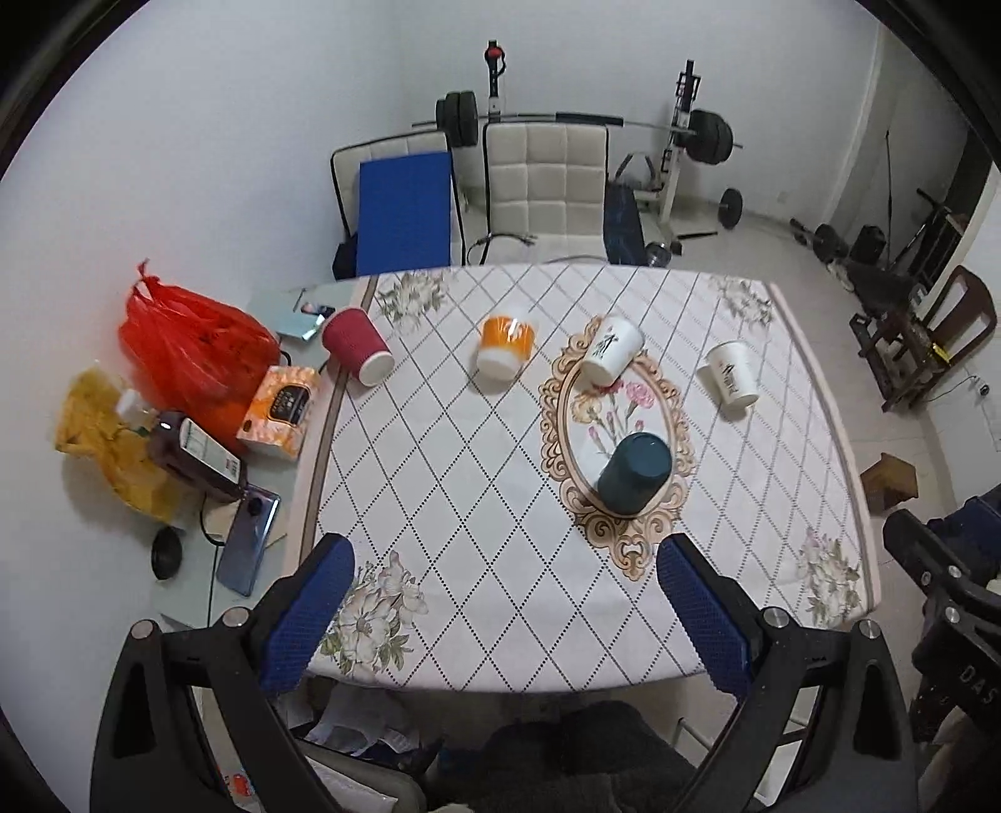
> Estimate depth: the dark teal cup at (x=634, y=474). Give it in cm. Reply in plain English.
The dark teal cup at (x=634, y=474) lies at roughly 36.0 cm from the camera.
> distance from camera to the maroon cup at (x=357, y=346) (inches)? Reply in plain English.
The maroon cup at (x=357, y=346) is at a depth of 19.8 in.
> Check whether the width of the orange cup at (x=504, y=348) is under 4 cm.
No.
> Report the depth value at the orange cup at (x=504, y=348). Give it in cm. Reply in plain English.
Looking through the camera, the orange cup at (x=504, y=348) is about 49.2 cm away.
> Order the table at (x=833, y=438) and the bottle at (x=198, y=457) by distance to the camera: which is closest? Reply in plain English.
Depth-wise, of the table at (x=833, y=438) and the bottle at (x=198, y=457), the nearer is the bottle.
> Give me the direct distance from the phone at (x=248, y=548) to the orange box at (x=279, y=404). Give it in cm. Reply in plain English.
The real-world distance between the phone at (x=248, y=548) and the orange box at (x=279, y=404) is approximately 20.8 cm.
